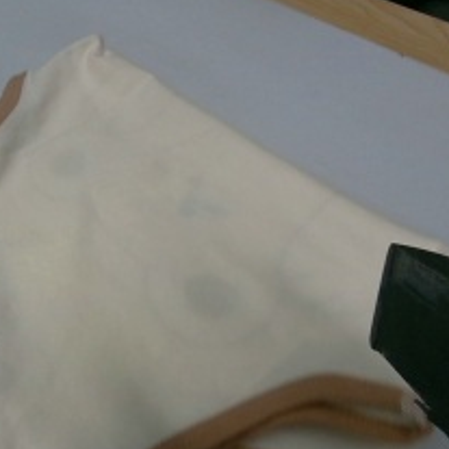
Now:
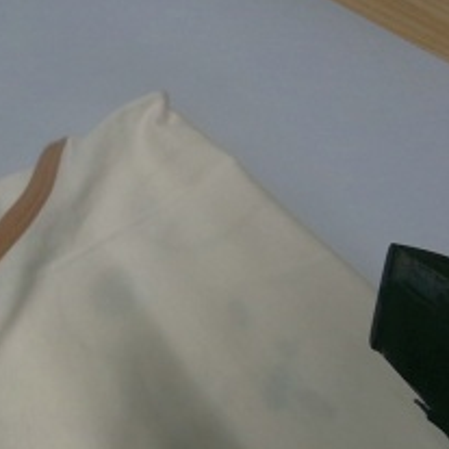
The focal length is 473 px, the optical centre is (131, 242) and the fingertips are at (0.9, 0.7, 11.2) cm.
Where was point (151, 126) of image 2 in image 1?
[91, 59]
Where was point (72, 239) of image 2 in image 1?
[35, 132]
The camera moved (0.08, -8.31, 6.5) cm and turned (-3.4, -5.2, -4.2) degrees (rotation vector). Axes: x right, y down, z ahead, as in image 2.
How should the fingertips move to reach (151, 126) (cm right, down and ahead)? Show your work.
In image 1: (91, 59)
Lens distortion: small
With the camera's turn undone = (91, 59) rotated by (3.4, 5.2, 4.2) degrees = (148, 25)
Disparity in y = 25 - 126 = -101 px
Pixels from centre = 25 - 242 = -217 px
Depth = (focal length × move down - pixels from centre × move ahead) / disparity = (473 × (-8.31) - (-217) × 6.5) / (-101) = (-3930.63 - (-1410.5)) / (-101) = -2520.13 / (-101) = 25.0 cm
Right of the camera = (x - centre x) × depth / focal length = (151 - 131) × 25.0 / 473 = 1.1 cm
Down from the camera = (y - centre y) × depth / focal length = (126 - 242) × 25.0 / 473 = -6.1 cm
Offset = (right, down, depth) - fingertips = (1.1, -6.1, 25.0) - (0.9, 0.7, 11.2) = (0.2, -6.8, 13.8) cm
If I closed now, would that point be between the fingertips? no
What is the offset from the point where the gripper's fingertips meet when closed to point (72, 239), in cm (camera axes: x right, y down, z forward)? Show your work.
In image 1: (35, 132)
Lens distortion: small
With the camera's turn undone = (35, 132) rotated by (3.4, 5.2, 4.2) degrees = (87, 98)
Disparity in y = 98 - 239 = -141 px
Pixels from centre = 98 - 242 = -144 px
Depth = (focal length × move down - pixels from centre × move ahead) / disparity = (473 × (-8.31) - (-144) × 6.5) / (-141) = (-3930.63 - (-936)) / (-141) = -2994.63 / (-141) = 21.2 cm
Right of the camera = (x - centre x) × depth / focal length = (72 - 131) × 21.2 / 473 = -2.6 cm
Down from the camera = (y - centre y) × depth / focal length = (239 - 242) × 21.2 / 473 = -0.1 cm
Offset = (right, down, depth) - fingertips = (-2.6, -0.1, 21.2) - (0.9, 0.7, 11.2) = (-3.5, -0.8, 10.0) cm
If I closed now, would that point be between the fingertips? no
